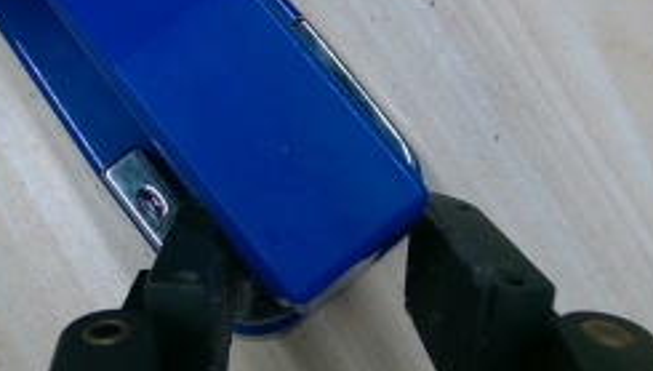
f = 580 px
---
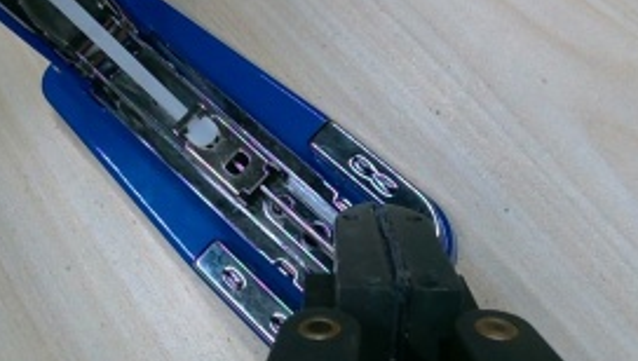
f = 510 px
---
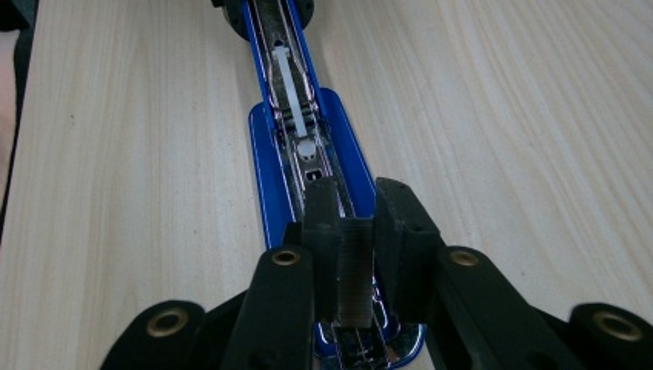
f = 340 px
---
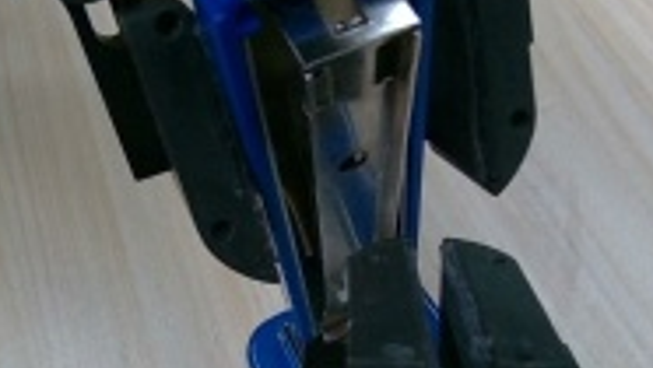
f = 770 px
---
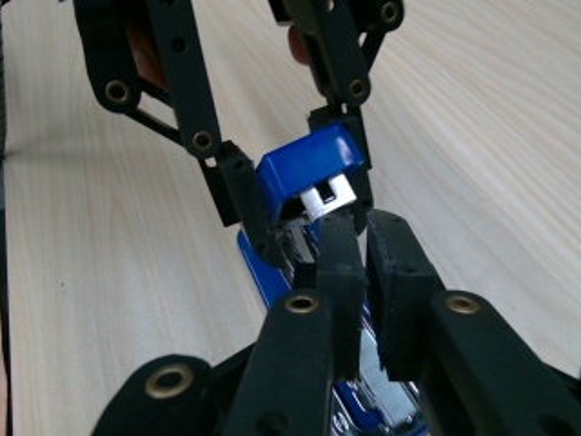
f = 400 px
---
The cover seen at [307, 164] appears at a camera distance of 0.095 m.
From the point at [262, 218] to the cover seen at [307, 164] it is 0.035 m.
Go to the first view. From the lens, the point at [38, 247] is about 0.127 m away.
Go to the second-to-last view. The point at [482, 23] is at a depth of 0.106 m.
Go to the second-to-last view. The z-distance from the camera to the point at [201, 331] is 0.205 m.
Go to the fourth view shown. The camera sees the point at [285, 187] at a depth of 0.104 m.
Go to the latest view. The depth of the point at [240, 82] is 0.309 m.
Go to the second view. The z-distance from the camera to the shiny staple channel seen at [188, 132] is 0.142 m.
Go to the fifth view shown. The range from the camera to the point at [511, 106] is 0.259 m.
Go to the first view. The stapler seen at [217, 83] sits 0.072 m from the camera.
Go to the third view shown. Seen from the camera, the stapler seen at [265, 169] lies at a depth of 0.158 m.
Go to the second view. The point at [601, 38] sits 0.152 m from the camera.
